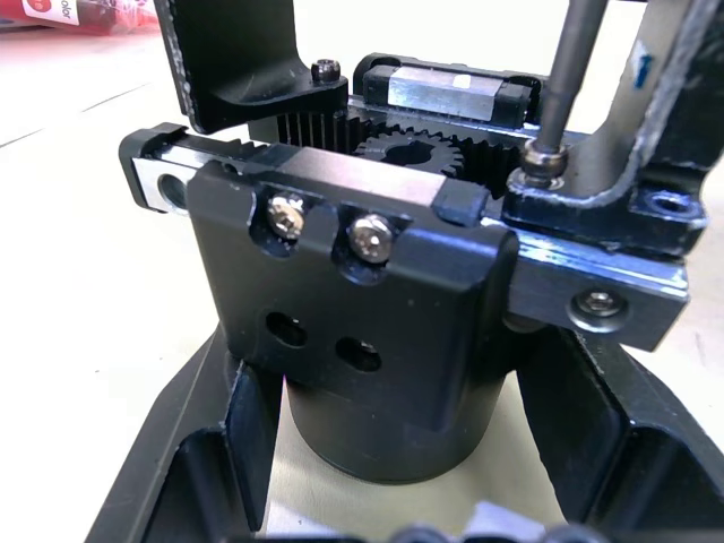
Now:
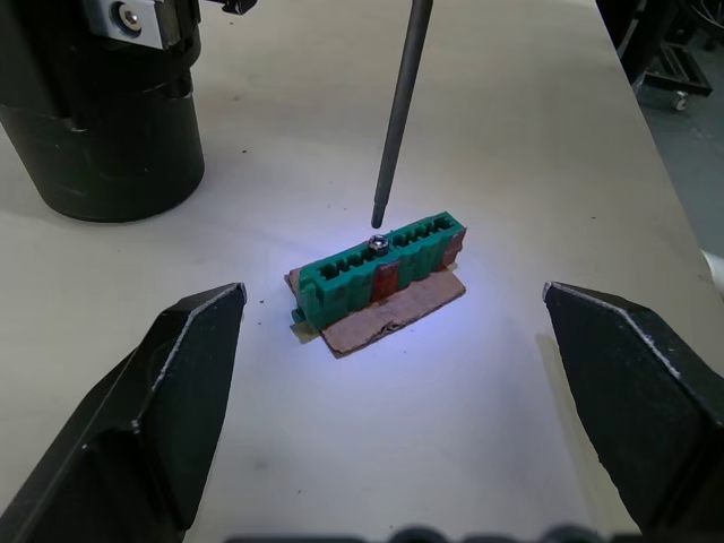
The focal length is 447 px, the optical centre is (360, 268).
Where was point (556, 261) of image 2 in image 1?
out of view
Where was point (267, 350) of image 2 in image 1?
out of view
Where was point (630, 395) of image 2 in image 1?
on the gripper
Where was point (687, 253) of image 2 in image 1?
out of view
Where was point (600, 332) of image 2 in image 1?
on the gripper
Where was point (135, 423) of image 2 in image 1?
on the gripper
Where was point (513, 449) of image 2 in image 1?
out of view
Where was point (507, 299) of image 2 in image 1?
out of view
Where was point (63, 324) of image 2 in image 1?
out of view
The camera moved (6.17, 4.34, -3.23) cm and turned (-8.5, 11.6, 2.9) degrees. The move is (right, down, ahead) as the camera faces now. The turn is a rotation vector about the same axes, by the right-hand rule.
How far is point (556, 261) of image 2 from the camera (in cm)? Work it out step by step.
Match in image 1: out of view, so can't triangulate
Depth by eye ≈ 14.2 cm
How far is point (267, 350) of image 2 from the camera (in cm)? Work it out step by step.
Match in image 1: out of view, so can't triangulate
Depth by eye ≈ 11.0 cm
